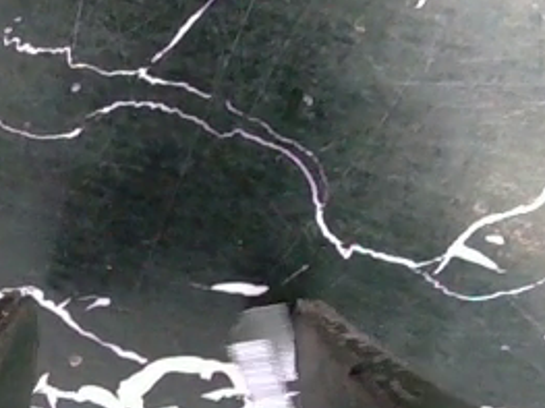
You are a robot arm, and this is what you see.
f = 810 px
How far off is the point at <115, 272> from whoever took this picture? In centimetres, please. Roughly is fine. -> The depth is 15 cm.
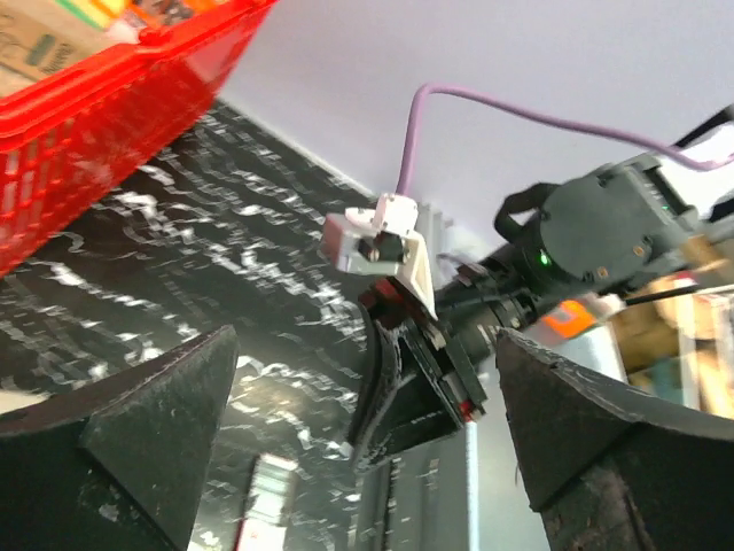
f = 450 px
How far off is the point at <593, 250> from whoever took this picture? In centimetres, please. Roughly is fine. -> The depth is 22 cm.
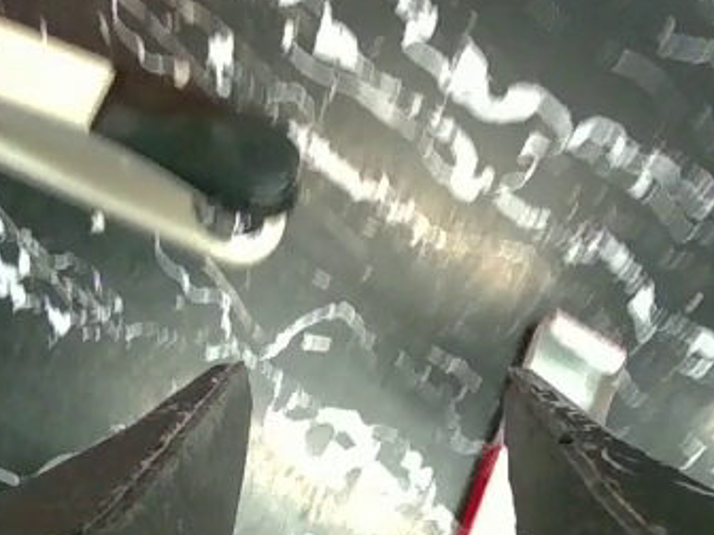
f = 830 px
How far off is the point at <477, 359> from whoever took this picture? In centimetres, please. Roughly is fine. -> The depth is 33 cm.
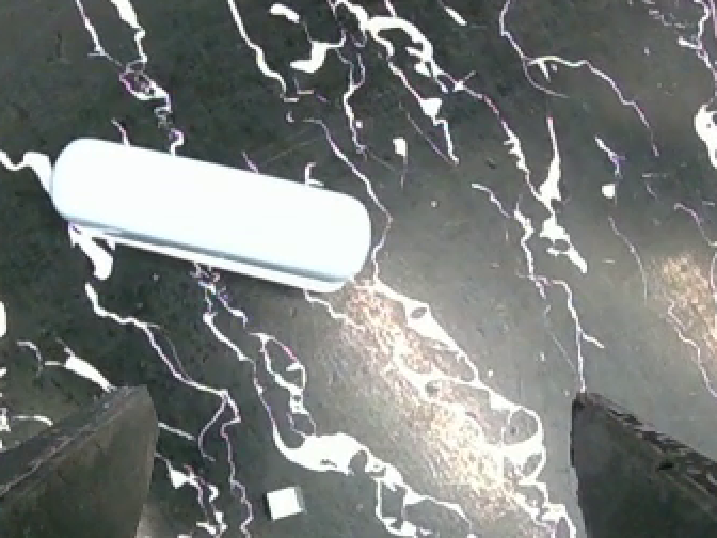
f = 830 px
How far off is the point at <415, 26> from whoever took this picture? In centimetres, please. Roughly is fine. -> The depth is 34 cm.
